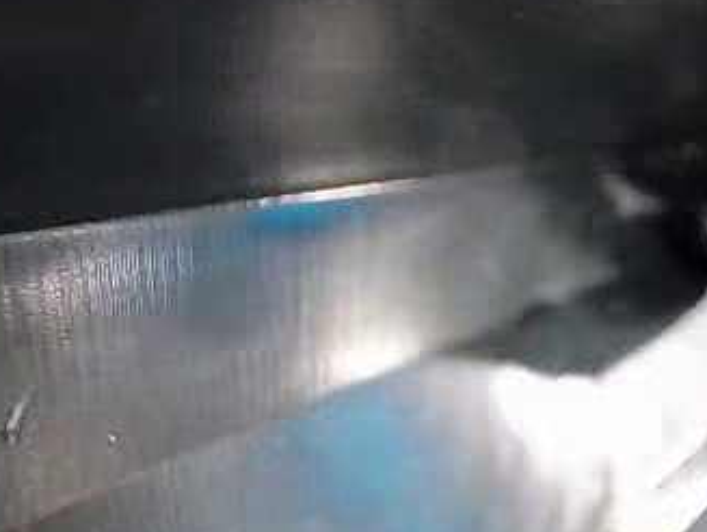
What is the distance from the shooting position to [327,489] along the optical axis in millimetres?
89

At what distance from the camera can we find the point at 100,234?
8.5 centimetres

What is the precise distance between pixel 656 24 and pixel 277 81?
5.3 cm

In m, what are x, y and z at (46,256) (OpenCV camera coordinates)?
(-0.034, -0.001, 0.082)

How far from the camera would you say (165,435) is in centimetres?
8.2

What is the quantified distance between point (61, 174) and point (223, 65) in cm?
2.1

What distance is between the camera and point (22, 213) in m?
0.080

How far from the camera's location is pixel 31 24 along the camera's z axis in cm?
7.3

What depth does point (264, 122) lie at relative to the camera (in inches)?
3.25

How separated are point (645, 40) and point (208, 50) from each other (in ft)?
0.204

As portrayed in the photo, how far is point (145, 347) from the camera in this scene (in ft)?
0.275

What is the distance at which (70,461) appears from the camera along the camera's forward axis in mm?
79

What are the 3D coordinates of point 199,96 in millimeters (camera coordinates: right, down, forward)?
(-15, -17, 74)

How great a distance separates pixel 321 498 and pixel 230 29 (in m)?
0.057

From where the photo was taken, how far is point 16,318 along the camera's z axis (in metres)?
0.080

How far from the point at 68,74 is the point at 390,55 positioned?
32 mm

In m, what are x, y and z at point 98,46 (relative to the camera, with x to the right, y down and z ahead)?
(-0.023, -0.020, 0.068)
